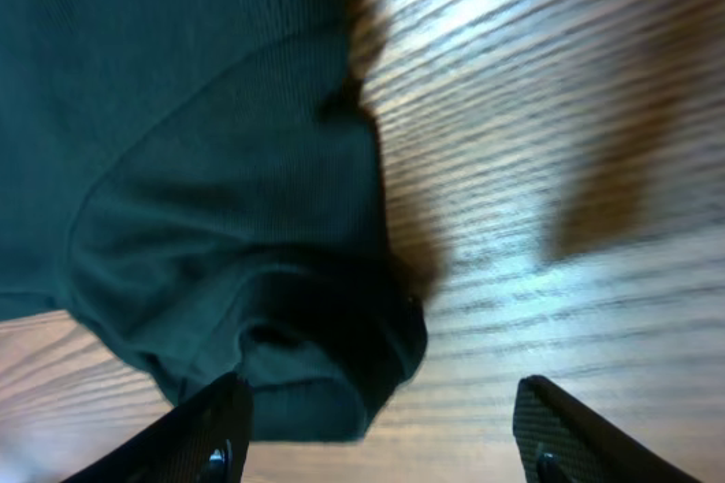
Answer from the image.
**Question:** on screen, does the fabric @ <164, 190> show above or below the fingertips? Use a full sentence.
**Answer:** The fabric @ <164, 190> appears above the fingertips in the picture.

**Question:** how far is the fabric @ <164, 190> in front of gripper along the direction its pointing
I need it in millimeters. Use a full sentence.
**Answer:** The forward distance from the fingertips along the approach axis to the fabric @ <164, 190> is 54 millimeters.

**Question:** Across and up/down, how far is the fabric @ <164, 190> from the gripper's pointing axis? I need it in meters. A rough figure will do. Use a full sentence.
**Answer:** The sideways and vertical offset from the gripper's axis to the fabric @ <164, 190> is 0.07 meters to the left and 0.03 meters up.

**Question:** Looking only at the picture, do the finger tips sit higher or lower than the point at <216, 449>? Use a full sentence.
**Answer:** In the picture, the finger tips appear higher than the point at <216, 449>.

